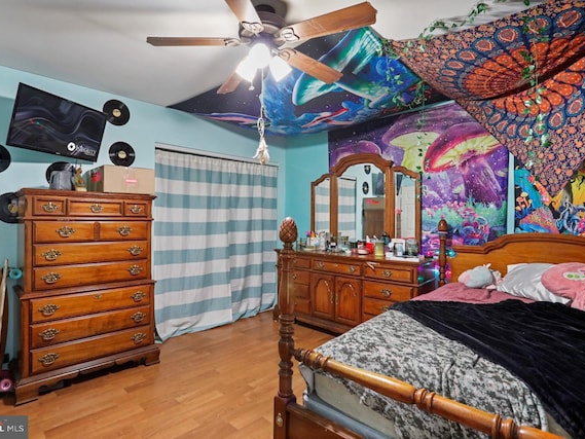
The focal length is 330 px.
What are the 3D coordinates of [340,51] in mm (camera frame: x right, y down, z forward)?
(313, -1092, 2177)

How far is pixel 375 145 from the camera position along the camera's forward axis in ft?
12.8

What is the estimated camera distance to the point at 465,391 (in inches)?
49.1

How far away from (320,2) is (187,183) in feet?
8.34

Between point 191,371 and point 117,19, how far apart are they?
2.61 metres

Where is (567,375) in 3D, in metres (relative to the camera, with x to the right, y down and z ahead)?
(1.01, 0.57, 1.24)

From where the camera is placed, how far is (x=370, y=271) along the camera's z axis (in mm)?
3357

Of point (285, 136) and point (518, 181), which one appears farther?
point (285, 136)

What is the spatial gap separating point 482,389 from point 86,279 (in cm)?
267

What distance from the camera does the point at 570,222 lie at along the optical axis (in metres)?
2.65

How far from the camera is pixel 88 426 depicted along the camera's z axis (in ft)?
6.70

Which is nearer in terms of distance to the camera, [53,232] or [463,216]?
[53,232]

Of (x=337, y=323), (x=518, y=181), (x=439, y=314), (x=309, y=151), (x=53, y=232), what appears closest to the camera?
(x=439, y=314)

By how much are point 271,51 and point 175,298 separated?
2809 mm

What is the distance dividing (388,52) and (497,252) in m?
1.94

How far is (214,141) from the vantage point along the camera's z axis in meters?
3.99

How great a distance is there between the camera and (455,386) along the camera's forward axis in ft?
4.17

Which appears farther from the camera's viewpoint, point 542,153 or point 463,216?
point 463,216

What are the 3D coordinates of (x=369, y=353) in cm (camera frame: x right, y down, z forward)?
(35, 60, 151)

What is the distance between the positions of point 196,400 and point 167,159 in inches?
94.2

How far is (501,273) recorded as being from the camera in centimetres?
290

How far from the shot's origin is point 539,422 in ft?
3.62

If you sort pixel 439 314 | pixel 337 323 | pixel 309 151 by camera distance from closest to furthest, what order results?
pixel 439 314, pixel 337 323, pixel 309 151
